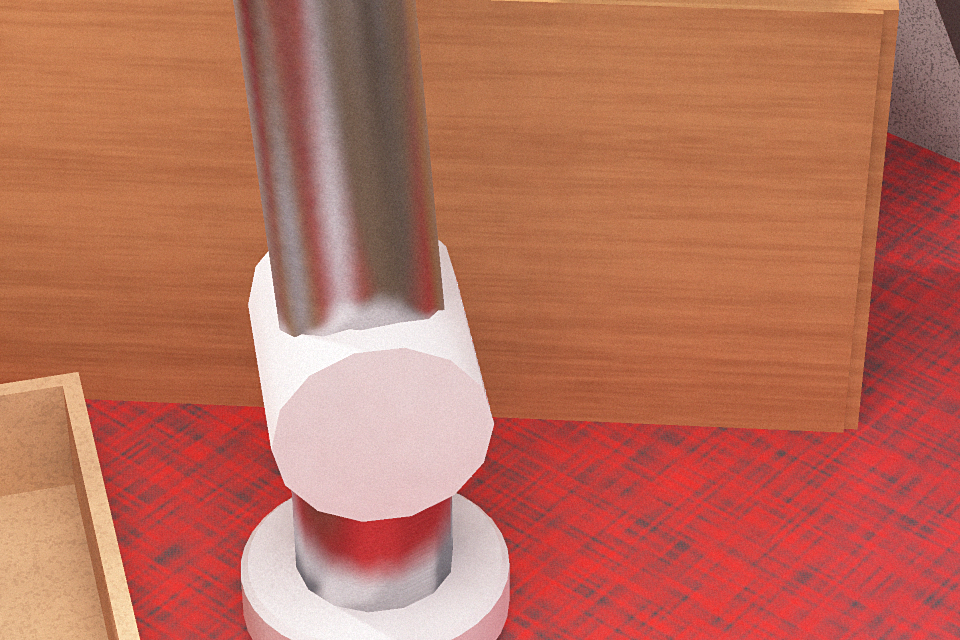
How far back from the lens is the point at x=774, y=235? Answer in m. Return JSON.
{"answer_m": 1.57}
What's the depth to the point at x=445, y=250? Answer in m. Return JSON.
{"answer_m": 1.47}
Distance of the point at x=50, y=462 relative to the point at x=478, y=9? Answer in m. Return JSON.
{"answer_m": 0.36}
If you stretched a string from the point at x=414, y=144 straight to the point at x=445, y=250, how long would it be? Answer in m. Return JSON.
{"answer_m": 0.15}
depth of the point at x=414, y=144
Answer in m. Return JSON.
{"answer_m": 1.32}
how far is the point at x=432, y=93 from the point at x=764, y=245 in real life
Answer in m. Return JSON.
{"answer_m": 0.21}
